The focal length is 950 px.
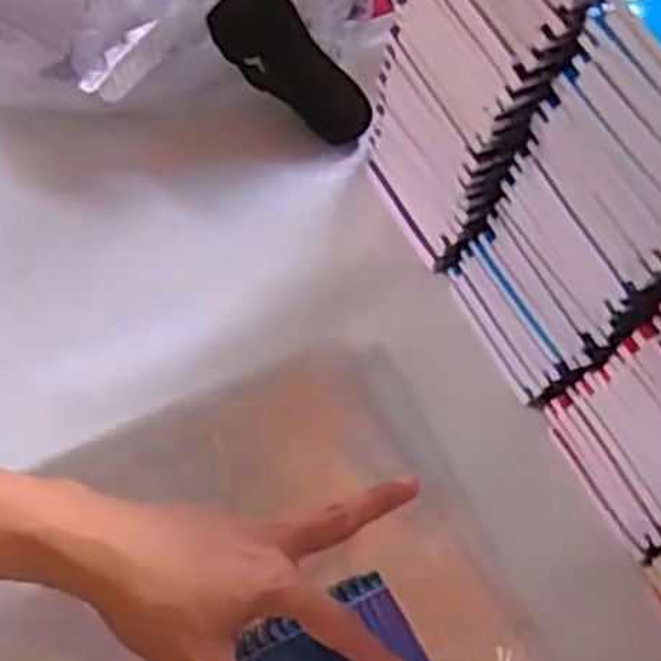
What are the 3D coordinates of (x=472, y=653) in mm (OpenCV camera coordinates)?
(67, 156, 477)

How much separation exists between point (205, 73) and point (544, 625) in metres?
0.356

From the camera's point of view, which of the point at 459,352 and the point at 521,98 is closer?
the point at 521,98

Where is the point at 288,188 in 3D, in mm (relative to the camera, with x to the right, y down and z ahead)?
(-26, -86, 574)

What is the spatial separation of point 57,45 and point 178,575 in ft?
1.049

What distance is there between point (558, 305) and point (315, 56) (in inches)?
8.44

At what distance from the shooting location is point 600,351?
0.483 meters

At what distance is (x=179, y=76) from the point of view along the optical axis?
1.828ft

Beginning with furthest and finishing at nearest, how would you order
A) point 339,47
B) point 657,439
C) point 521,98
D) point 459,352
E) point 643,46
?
point 339,47 → point 459,352 → point 657,439 → point 521,98 → point 643,46

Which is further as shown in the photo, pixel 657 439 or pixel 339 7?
pixel 339 7

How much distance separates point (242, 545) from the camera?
1.258 feet

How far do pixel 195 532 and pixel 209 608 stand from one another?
1.17 inches

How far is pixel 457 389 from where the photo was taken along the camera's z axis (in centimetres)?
53.8

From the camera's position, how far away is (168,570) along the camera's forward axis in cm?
36.2

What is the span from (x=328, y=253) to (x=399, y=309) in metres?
0.052

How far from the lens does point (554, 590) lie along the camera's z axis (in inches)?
19.69

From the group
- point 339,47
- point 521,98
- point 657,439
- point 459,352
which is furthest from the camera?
point 339,47

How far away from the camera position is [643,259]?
1.343 ft

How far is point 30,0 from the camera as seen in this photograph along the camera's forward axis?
0.515 meters

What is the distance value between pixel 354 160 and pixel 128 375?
19.8 centimetres

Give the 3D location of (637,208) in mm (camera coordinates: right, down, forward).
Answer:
(123, -50, 405)

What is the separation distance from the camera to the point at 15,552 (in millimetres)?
343
